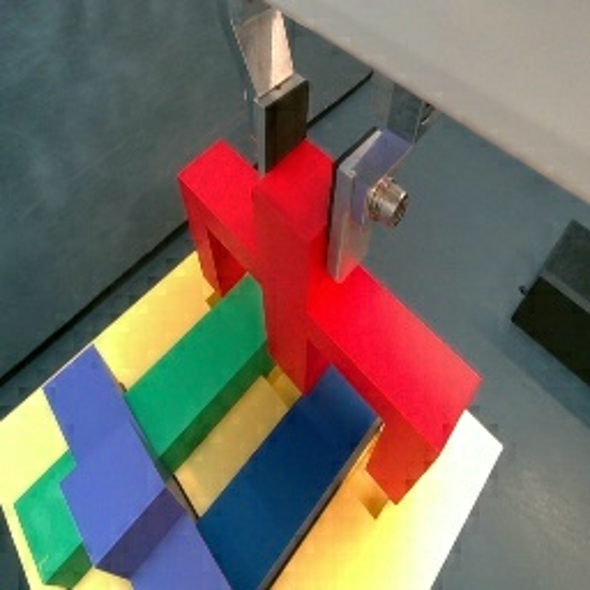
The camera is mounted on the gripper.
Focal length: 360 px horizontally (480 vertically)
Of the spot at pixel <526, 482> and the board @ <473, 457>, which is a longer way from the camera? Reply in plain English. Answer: Of the pair the spot at pixel <526, 482> and the board @ <473, 457>, the one farther out is the spot at pixel <526, 482>.
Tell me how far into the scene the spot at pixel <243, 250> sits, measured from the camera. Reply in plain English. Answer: From where the picture was taken, the spot at pixel <243, 250> is about 6.7 inches away.
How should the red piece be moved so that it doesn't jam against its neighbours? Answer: Grip it firmly and move it straight
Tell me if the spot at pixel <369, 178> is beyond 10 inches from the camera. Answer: No
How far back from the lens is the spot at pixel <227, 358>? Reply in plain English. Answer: The camera is separated from the spot at pixel <227, 358> by 8.5 inches.
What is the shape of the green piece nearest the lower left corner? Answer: It is a rectangular block.
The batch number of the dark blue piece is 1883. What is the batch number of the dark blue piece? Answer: 1883
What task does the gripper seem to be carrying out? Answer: Assembling or disassembling interlocking blocks
